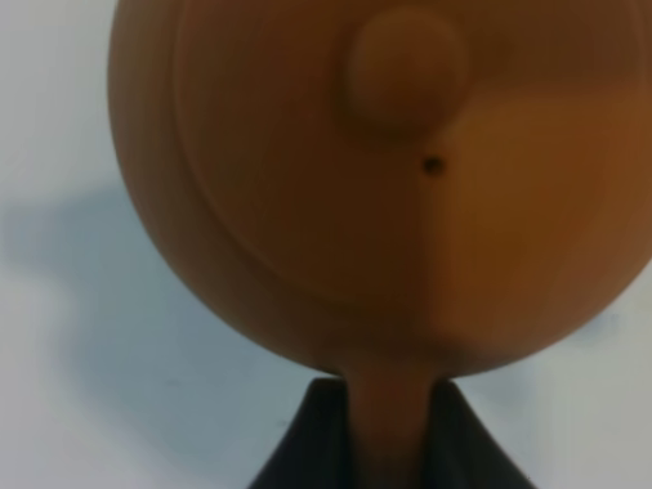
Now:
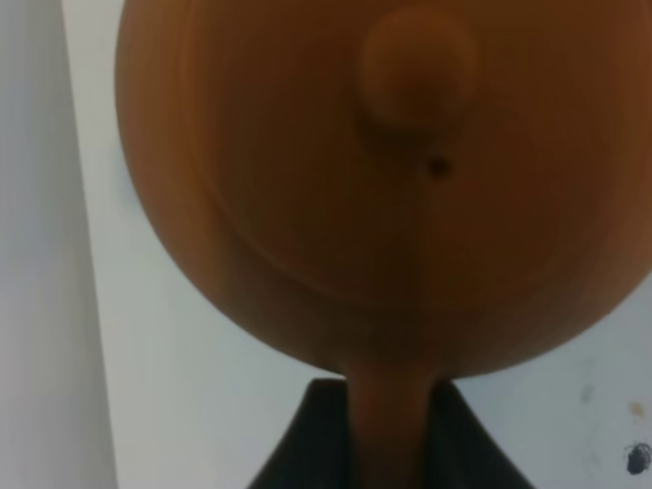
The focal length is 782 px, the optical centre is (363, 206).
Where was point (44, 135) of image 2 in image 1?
out of view
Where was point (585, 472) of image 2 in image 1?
hidden
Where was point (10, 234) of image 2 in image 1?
out of view
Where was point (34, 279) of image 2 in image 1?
out of view
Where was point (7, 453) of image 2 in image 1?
out of view
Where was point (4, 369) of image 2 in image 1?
out of view
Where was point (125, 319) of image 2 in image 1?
out of view
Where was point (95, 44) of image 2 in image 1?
out of view
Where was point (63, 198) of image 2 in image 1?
out of view
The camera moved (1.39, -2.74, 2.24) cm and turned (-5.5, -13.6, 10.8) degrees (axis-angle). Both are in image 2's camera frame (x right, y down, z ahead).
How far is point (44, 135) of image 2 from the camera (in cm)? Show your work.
In image 1: out of view, so can't triangulate
Depth by eye ≈ 29.6 cm
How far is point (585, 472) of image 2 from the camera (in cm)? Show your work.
In image 1: hidden, so can't triangulate
Depth by eye ≈ 21.9 cm
